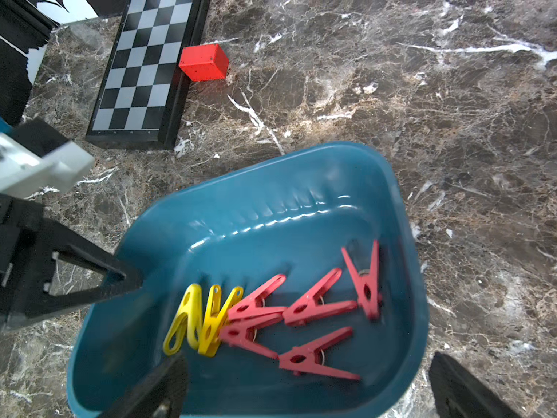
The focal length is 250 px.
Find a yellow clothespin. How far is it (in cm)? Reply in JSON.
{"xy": [187, 322], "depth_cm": 22.9}
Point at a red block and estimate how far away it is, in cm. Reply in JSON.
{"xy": [204, 61], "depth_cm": 33.0}
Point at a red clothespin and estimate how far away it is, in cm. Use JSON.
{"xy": [301, 360], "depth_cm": 19.2}
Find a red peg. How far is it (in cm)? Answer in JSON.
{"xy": [364, 283], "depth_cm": 19.6}
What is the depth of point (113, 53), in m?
0.385
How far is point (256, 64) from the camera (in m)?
0.343
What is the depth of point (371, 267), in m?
0.199
